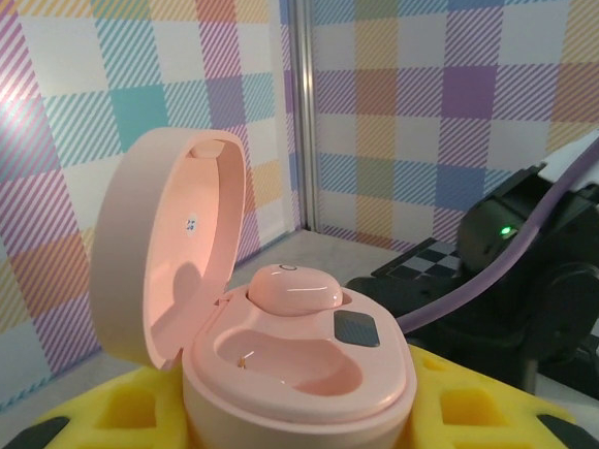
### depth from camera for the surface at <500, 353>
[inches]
8.9 inches.

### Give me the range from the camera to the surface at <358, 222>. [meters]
0.925 meters.

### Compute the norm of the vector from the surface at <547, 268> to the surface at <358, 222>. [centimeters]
72.5 centimeters.

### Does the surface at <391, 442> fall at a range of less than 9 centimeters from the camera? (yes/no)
Yes.

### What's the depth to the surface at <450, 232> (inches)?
31.7 inches.

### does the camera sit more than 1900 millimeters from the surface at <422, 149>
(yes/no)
No.

